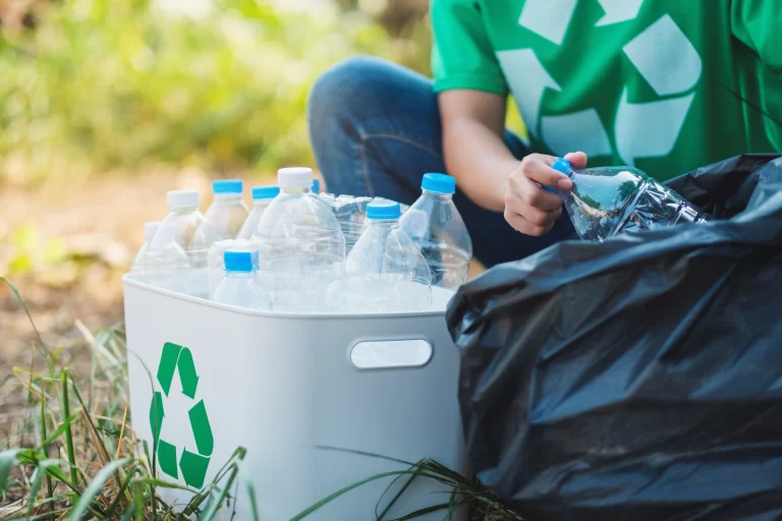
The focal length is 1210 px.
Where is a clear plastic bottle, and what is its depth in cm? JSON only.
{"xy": [621, 203], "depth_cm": 122.3}
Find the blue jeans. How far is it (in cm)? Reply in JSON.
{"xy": [401, 149], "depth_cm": 150.6}
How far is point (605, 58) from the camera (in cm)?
133.8
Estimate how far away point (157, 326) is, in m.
1.19
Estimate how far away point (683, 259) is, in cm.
95.6
